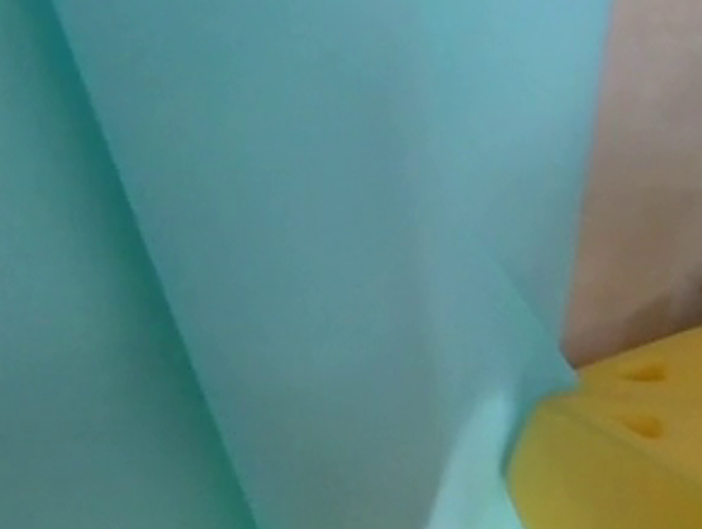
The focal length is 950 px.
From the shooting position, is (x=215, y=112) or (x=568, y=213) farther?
(x=568, y=213)

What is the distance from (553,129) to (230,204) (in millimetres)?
41

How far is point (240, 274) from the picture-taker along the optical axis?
9.0 cm

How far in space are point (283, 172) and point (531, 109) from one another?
1.26 inches

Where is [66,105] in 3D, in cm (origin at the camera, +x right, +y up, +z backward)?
(-2.2, 1.3, -8.1)

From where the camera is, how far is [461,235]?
0.338 feet

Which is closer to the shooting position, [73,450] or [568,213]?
[73,450]

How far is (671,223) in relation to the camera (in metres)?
0.125

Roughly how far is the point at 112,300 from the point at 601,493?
0.051m

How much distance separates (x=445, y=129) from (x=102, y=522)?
5.1cm

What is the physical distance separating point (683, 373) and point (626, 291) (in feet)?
0.066

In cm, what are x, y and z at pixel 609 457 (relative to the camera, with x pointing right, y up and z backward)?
(2.6, -2.0, -9.4)

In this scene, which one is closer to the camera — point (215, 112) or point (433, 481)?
point (215, 112)

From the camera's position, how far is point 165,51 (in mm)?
81

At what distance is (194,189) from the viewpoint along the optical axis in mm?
85

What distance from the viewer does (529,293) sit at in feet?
0.366

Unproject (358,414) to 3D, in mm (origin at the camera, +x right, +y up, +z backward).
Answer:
(1, -16, -100)

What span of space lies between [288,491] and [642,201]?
58 millimetres

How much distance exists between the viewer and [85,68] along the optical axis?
0.078 meters

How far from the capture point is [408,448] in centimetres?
10.5

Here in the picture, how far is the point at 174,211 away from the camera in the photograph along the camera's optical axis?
8.5 cm
